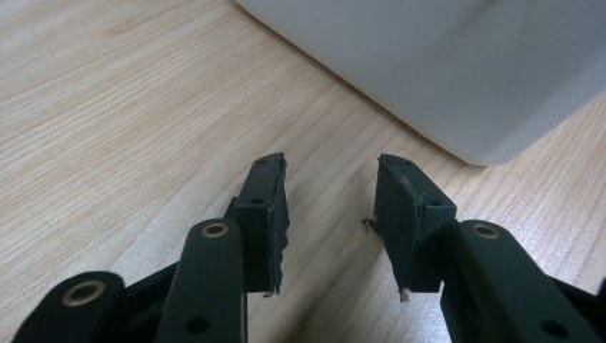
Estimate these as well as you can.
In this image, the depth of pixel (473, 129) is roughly 10.1 cm.
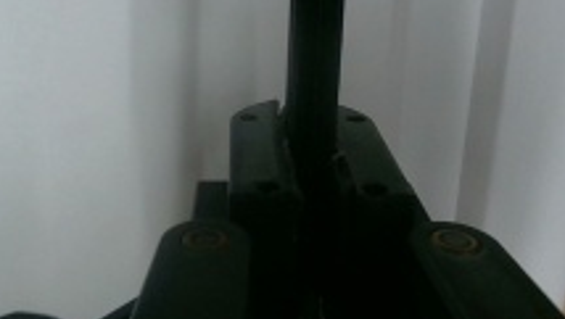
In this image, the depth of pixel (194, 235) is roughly 7.6 cm.
